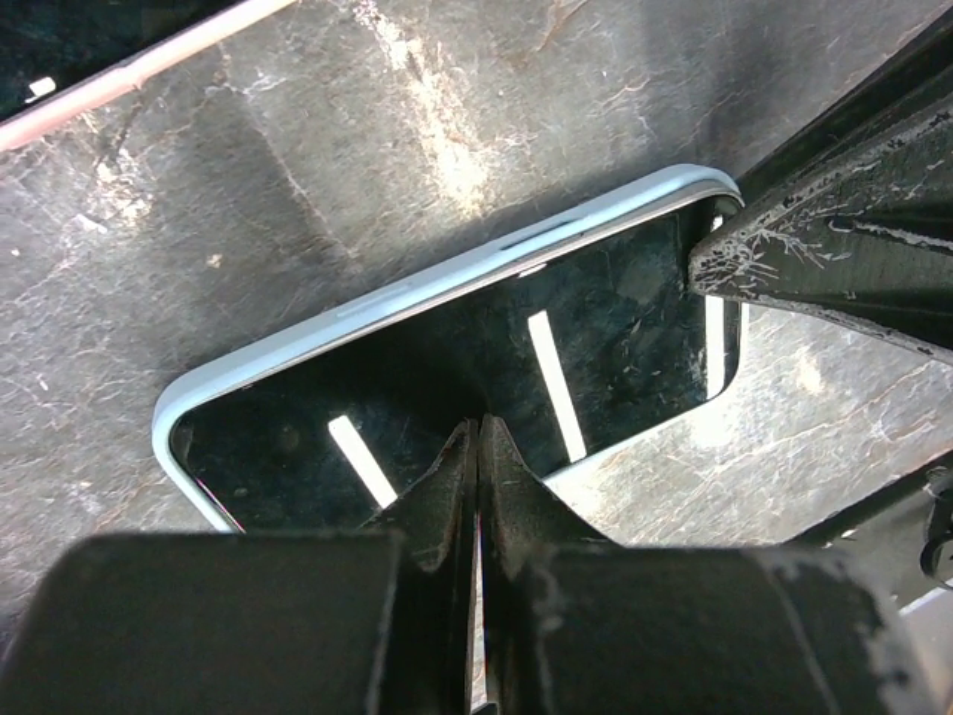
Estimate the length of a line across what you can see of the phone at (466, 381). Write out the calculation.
Physical size ≈ 13.1 cm
Endpoints: (190, 498), (686, 289)
Apparent size = √((686 − 190)² + (498 − 289)²) = 538 px
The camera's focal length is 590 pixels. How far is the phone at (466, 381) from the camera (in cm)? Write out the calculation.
Depth = focal length × physical size ÷ apparent size = 590 × 13.1 ÷ 538 = 14.4 cm
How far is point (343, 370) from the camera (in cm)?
13.0
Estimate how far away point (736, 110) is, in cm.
14.6
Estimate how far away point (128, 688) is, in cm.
3.0
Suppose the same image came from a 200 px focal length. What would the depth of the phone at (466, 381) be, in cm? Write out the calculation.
Depth = focal length × physical size ÷ apparent size = 200 × 13.1 ÷ 538 = 4.9 cm
